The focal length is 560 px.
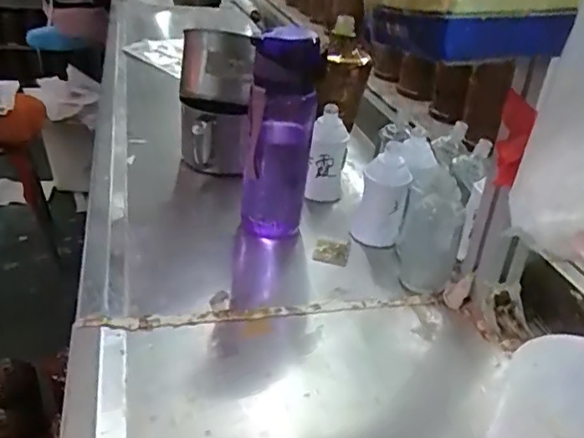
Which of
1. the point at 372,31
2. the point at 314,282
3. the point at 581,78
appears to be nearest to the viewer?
the point at 581,78

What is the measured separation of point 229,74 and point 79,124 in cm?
100.9

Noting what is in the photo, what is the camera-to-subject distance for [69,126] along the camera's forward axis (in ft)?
5.07

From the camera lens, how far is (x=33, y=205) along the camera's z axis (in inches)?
68.56

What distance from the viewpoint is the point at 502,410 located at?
1.274 feet

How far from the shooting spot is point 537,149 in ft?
1.15

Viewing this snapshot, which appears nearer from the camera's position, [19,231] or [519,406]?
[519,406]

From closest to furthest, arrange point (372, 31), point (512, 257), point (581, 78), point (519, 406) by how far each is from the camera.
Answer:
point (581, 78), point (519, 406), point (372, 31), point (512, 257)

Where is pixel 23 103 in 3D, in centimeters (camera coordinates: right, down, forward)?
(-76.3, -32.9, 159.4)

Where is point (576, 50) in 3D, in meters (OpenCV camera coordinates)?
(0.170, -0.101, 0.336)

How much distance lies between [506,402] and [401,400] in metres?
0.24

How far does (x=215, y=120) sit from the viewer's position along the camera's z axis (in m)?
0.69

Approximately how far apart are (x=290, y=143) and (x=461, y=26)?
26.0 cm

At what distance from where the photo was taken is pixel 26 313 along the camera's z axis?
5.507 feet

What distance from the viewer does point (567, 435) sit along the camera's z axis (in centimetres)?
36.8

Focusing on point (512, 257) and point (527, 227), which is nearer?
point (527, 227)

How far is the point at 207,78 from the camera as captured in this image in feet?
2.26

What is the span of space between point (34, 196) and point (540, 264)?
1.60 meters

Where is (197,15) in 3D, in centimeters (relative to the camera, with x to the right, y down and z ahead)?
(-22.5, -48.6, 134.2)

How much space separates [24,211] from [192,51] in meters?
1.29

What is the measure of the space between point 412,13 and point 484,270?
27.5 centimetres

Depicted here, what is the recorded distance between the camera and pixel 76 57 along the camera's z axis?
163.5 cm

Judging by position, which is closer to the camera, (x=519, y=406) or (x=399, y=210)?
(x=519, y=406)
